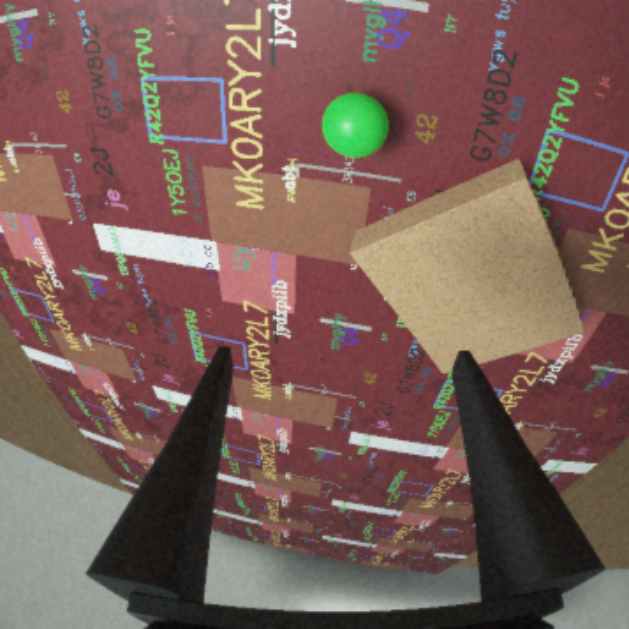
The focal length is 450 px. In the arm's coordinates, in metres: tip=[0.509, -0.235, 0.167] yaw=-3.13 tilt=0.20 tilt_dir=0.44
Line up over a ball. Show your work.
Ball: at (355, 125)
Going straight down, the gripper lands at: (385, 138)
Gap right in the image ≈ -0.018 m
Gap up in the image ≈ 0.013 m
Image right, in the arm's axes = (cos(yaw), sin(yaw)) = (cos(-3.13), sin(-3.13)) = (-1.000, -0.012)
Image up, in the arm's axes = (-sin(yaw), cos(yaw)) = (0.012, -1.000)
Move = gap right × image right + gap up × image up = -0.018 × (-1.000, -0.012) + 0.013 × (0.012, -1.000) = (0.018, -0.013) m
Goal = tip + move = (0.509, -0.235) + (0.018, -0.013) = (0.527, -0.248) m
Distance to move = √(0.018² + (-0.013)²) = 0.022 m
Lined up already (within 0.02 m)? 0.022 ≥ 0.02, so no
